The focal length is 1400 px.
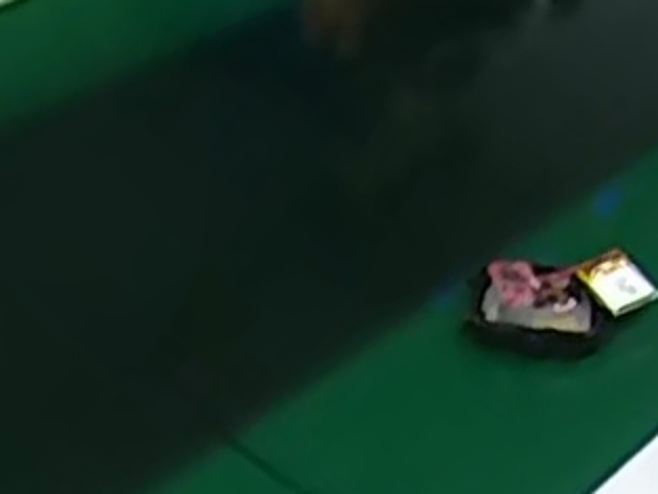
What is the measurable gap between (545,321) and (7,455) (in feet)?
3.348

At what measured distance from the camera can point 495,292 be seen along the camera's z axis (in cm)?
46.9

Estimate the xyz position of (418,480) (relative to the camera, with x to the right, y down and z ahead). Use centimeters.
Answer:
(2.6, 6.8, 41.4)

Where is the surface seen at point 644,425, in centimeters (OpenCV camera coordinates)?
(9.6, 5.4, 43.0)

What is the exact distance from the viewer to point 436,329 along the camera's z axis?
1.518 feet

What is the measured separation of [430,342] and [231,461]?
76 mm

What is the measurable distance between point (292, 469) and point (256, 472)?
0.45 inches

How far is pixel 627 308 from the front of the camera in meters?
0.462

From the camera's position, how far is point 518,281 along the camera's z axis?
0.469 meters

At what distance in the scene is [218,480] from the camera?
0.427 metres

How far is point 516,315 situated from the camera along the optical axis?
45.9cm

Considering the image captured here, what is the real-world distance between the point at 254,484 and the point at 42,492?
1.027 m

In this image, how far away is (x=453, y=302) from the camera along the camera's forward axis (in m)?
0.468

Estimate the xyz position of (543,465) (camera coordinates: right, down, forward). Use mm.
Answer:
(63, 64, 416)

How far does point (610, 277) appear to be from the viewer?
466 mm

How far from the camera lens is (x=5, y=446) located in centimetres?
138.1
